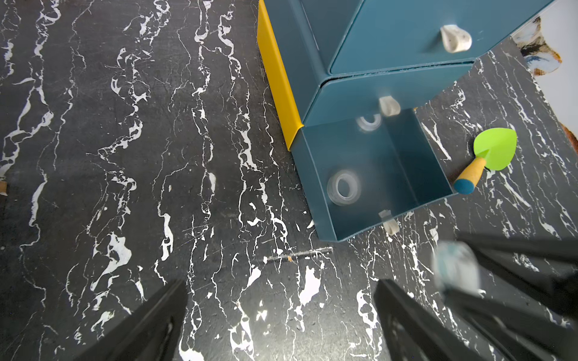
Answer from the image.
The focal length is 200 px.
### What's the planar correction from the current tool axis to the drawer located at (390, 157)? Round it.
The gripper should go 18 cm right and 4 cm down.

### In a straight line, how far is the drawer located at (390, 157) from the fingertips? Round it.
It's 31 cm.

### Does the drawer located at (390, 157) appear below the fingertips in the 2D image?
No.

